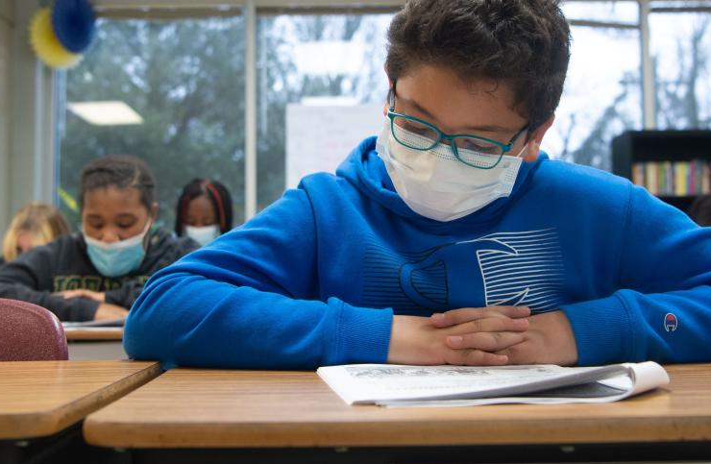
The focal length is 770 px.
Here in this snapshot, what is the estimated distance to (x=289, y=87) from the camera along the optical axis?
5365 mm

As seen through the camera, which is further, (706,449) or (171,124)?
(171,124)

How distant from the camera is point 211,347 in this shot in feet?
3.02

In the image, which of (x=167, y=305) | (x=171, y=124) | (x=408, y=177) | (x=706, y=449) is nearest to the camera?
(x=706, y=449)

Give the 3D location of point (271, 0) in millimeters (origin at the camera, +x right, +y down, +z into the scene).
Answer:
(-585, -1612, 5305)

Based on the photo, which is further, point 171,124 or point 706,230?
point 171,124

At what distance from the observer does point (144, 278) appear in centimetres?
273

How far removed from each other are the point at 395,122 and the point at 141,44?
4675 millimetres

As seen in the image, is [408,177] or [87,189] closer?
[408,177]

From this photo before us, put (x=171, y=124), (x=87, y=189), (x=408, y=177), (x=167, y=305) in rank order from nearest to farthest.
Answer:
(x=167, y=305)
(x=408, y=177)
(x=87, y=189)
(x=171, y=124)

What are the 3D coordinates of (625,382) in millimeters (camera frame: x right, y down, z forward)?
(261, 146, 747)

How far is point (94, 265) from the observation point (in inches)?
109

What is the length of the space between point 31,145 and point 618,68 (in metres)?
4.13

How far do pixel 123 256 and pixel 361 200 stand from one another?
1710 mm

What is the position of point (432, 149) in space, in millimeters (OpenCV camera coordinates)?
(111, -118, 1096)

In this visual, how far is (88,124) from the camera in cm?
539

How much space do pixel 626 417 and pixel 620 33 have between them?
5.30m

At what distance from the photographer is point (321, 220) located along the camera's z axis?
3.84ft

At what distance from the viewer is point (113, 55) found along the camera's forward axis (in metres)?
5.38

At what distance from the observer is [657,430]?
59 cm

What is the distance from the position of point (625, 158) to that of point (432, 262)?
438cm

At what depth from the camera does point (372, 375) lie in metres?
0.82

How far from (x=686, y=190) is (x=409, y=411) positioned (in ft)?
16.5
